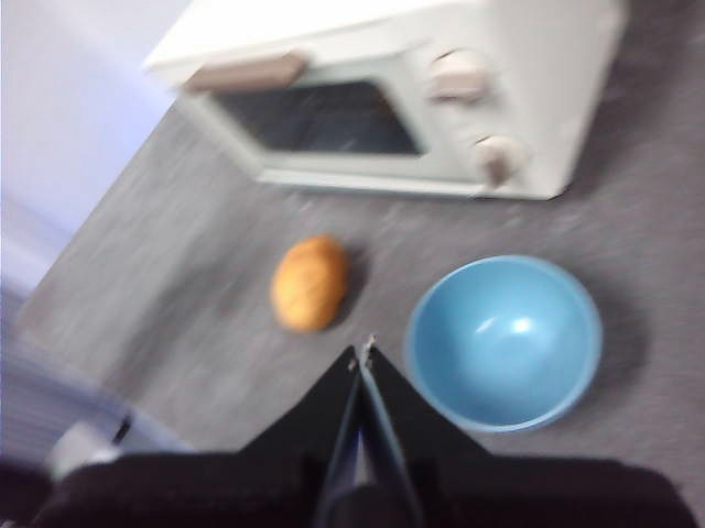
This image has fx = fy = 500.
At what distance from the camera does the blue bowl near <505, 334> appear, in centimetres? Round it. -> Approx. 37 cm.
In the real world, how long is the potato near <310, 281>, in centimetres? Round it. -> Approx. 9 cm.
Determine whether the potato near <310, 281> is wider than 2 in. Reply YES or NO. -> YES.
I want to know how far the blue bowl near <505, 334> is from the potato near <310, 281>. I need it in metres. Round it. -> Approx. 0.17 m.
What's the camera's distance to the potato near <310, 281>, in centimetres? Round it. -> Approx. 44 cm.
